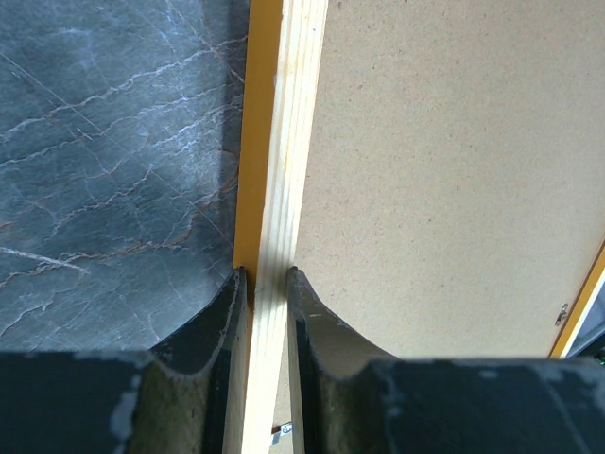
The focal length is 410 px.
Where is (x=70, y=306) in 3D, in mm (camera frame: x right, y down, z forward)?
(-74, 25, 124)

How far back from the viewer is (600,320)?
0.47 meters

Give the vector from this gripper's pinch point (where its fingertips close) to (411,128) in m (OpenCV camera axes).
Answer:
(0.056, -0.058, 0.018)

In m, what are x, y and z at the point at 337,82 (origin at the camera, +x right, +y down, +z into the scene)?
(0.011, -0.048, 0.138)

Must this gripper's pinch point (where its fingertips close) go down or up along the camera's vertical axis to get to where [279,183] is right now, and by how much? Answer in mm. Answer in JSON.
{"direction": "up", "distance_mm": 32}

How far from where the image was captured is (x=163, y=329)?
14.8 cm

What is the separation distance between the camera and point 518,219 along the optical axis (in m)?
0.25

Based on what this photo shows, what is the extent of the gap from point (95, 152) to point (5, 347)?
0.219ft

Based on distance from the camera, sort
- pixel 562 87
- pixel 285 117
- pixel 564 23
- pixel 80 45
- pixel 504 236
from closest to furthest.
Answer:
1. pixel 80 45
2. pixel 285 117
3. pixel 564 23
4. pixel 562 87
5. pixel 504 236

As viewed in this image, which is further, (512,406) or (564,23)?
(564,23)

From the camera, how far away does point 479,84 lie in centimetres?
17.8

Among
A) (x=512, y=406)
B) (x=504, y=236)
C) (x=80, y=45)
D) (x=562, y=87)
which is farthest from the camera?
(x=504, y=236)

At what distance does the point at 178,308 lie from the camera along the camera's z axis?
148 mm

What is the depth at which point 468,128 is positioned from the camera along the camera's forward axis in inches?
7.31

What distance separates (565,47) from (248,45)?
0.16m

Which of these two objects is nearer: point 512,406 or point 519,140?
point 512,406

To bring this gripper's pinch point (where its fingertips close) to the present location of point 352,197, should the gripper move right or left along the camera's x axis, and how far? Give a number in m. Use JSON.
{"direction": "right", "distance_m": 0.032}

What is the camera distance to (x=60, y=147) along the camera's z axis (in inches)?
4.16

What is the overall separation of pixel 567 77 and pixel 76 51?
221 millimetres

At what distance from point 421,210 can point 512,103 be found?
6.6cm

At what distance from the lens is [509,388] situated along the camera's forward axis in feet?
0.11

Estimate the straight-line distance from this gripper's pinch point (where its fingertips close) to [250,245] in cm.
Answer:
1.7

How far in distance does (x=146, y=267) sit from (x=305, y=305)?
60 mm

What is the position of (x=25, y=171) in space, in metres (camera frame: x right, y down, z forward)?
(-0.074, -0.015, 0.103)

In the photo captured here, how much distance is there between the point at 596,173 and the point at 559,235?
1.77 inches

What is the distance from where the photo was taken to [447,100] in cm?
17.1
